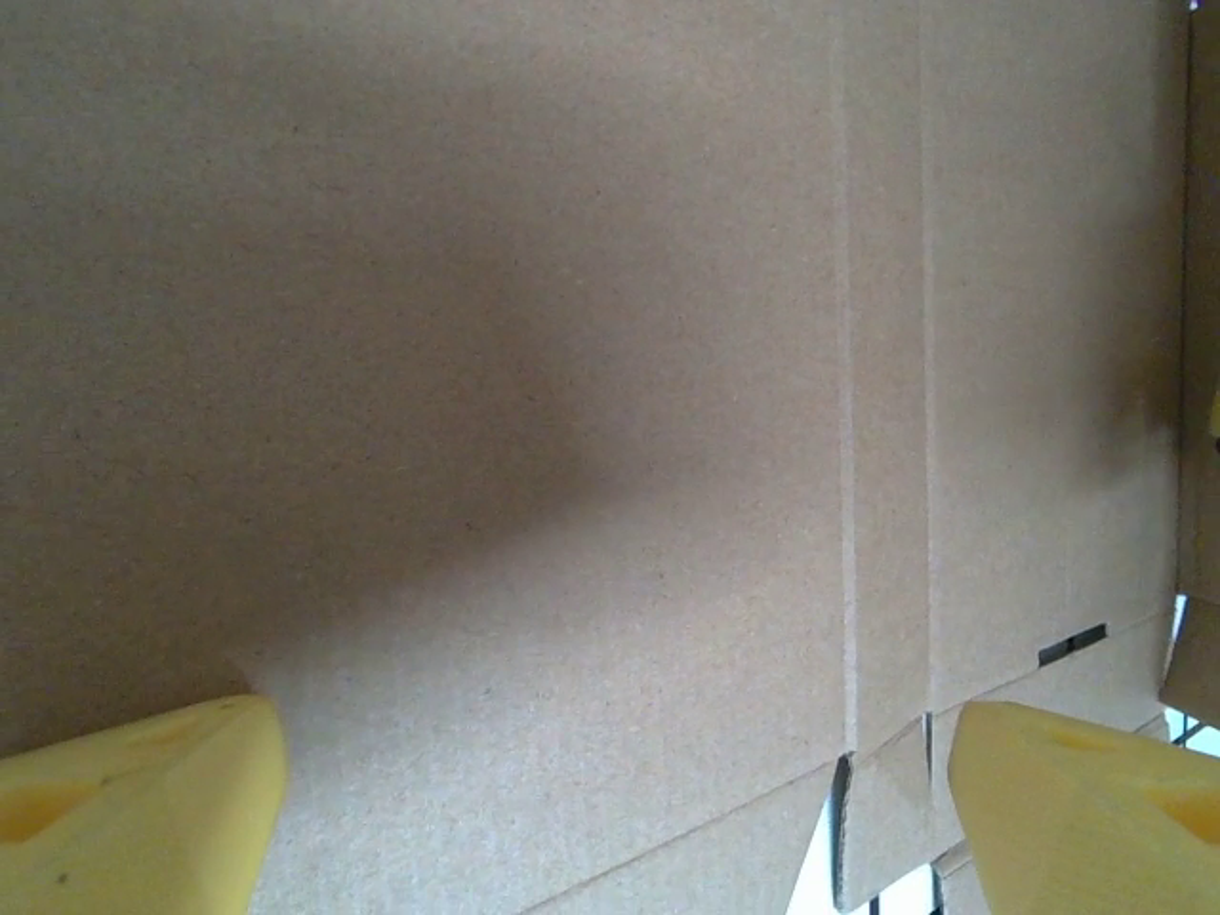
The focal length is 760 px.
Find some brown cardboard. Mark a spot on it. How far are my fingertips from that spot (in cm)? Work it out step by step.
Where the fingertips would meet: pixel (617, 736), depth ≈ 9.4 cm
Brown cardboard: pixel (1192, 681), depth ≈ 25.1 cm
Ahead = object depth − fingertip depth = 25.1 − 9.4 = 15.7 cm
Right of the fingertips ≈ 19.6 cm
Down from the fingertips ≈ 4.0 cm
Total distance = √(ahead² + right² + down²) = √(15.7² + 19.6² + 4.0²) = 25.4 cm
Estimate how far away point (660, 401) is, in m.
0.129
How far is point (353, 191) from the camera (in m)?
0.099
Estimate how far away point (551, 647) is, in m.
0.119
